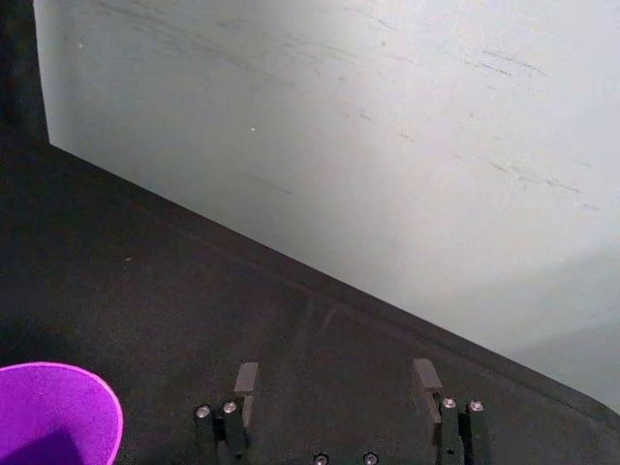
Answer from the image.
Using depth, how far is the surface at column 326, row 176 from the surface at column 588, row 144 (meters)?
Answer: That's roughly 0.405 meters.
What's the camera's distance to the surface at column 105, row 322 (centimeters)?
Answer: Looks like 28.9 centimeters.
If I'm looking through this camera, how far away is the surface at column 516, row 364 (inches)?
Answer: About 14.9 inches.
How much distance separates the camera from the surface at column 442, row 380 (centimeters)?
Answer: It's about 33.9 centimeters away.
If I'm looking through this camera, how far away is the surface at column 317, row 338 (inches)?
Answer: That's 13.3 inches.
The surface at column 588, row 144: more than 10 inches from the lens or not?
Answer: yes
